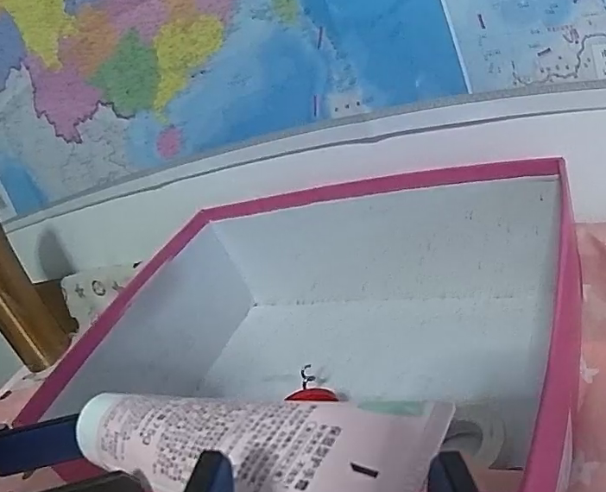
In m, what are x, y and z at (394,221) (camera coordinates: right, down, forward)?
(0.064, -0.018, 0.371)

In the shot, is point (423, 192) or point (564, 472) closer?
point (564, 472)

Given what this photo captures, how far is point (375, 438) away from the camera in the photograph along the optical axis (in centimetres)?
12.2

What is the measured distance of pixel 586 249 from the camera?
0.315m

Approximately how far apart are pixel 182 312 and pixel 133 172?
18.6 cm

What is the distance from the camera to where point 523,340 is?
1.051 feet

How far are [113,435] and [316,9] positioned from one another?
30.3 cm

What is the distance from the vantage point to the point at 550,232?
32.0 centimetres

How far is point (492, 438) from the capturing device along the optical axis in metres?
0.253

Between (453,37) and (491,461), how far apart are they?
25.5 cm

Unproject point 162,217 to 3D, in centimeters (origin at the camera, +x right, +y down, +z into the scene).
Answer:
(-14.5, -3.2, 54.1)

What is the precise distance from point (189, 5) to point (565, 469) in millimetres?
407

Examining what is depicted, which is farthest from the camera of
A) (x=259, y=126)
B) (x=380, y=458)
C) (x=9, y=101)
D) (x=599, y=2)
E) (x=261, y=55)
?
(x=9, y=101)

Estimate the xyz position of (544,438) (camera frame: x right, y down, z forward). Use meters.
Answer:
(0.078, 0.060, 0.151)

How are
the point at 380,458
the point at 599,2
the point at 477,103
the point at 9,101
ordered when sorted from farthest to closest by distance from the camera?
the point at 9,101
the point at 477,103
the point at 599,2
the point at 380,458

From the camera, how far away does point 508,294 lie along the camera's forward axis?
36.1 cm

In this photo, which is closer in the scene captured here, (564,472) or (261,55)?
(564,472)

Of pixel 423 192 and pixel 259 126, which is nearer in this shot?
pixel 423 192

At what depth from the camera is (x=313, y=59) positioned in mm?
371

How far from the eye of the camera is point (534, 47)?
29.4cm

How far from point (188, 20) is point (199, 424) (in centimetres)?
34.9

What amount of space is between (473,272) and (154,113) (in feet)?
1.023

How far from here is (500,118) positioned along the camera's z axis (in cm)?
33.1
